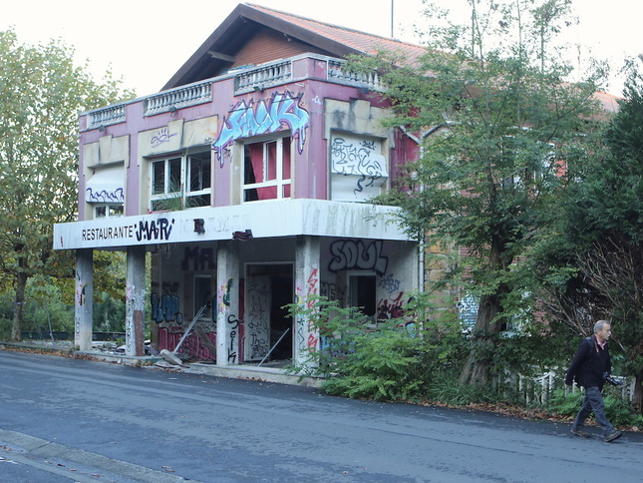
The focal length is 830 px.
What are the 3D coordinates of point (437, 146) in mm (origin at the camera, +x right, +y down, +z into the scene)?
(2062, -1698, 14803)

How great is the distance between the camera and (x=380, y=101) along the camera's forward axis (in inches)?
777

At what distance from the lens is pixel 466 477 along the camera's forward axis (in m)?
8.35

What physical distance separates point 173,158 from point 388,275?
673cm

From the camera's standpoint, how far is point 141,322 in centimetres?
2330

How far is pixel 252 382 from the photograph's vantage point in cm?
1821

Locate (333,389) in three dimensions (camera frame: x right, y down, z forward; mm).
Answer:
(224, 2767, 15537)

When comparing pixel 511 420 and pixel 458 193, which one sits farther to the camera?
pixel 458 193

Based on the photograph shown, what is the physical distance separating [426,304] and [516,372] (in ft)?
7.33

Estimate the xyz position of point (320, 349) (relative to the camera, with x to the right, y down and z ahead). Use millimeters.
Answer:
(-21, 2256, 17345)

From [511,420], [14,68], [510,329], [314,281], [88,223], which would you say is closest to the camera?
[511,420]

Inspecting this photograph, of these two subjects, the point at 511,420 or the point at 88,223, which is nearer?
the point at 511,420

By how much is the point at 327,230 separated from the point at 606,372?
8433 millimetres

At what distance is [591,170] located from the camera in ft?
42.2

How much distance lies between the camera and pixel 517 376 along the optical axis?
13663 millimetres

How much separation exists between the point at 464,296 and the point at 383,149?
581cm

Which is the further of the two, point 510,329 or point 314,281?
point 314,281

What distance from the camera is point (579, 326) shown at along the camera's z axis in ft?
40.4

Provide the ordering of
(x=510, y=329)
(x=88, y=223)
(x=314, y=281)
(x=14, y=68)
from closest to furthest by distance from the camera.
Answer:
(x=510, y=329), (x=314, y=281), (x=88, y=223), (x=14, y=68)

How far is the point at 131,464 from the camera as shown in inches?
354

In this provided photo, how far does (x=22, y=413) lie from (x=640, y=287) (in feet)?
30.4

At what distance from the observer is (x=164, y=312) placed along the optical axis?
2577 cm

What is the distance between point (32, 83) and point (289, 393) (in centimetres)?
1866
